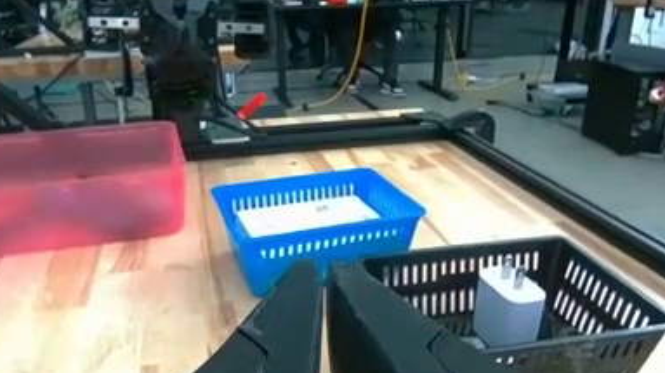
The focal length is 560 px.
1. If I'm looking through this camera, how far away is the point at x=264, y=274?
approximately 41.9 cm
2. Estimate how far the point at x=264, y=274 lies from the point at x=332, y=165 in the physical scene.
approximately 30.9 cm
3. Compared with the point at x=40, y=363, is the point at x=407, y=155 farther from the camera?
yep
4. Depth-wise, how much farther is the point at x=332, y=165 than the point at x=370, y=266?
approximately 32.5 cm
5. Work out how far the point at x=275, y=181 is from the camera's viewpoint.
approximately 50.5 cm
